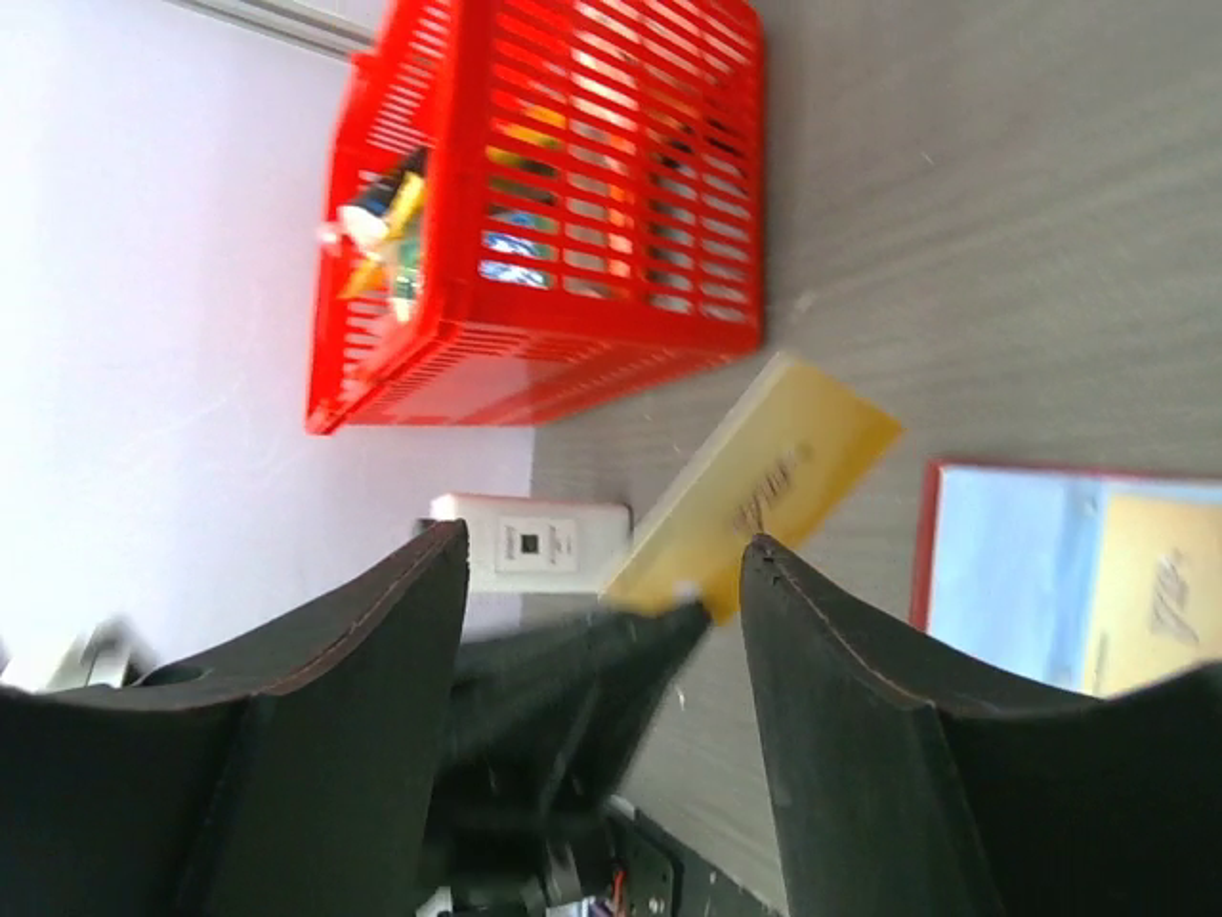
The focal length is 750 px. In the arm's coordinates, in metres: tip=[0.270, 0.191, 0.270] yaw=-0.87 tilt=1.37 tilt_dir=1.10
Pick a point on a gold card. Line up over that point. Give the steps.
Gold card: pixel (799, 438)
Spot straight below the gripper: right of the picture
Error right in the picture ≈ -0.011 m
Error up in the picture ≈ 0.034 m
Picture right, in the arm's axes = (cos(yaw), sin(yaw)) = (cos(-0.87), sin(-0.87)) = (0.645, -0.764)
Picture up, in the arm's axes = (-sin(yaw), cos(yaw)) = (0.764, 0.645)
Move = error right × picture right + error up × picture up = -0.011 × (0.645, -0.764) + 0.034 × (0.764, 0.645) = (0.019, 0.030) m
Goal = tip + move = (0.270, 0.191) + (0.019, 0.030) = (0.289, 0.221) m
Distance to move = √(0.019² + 0.030²) = 0.036 m
Lined up to begin with (within 0.02 m)? 0.036 ≥ 0.02, so no
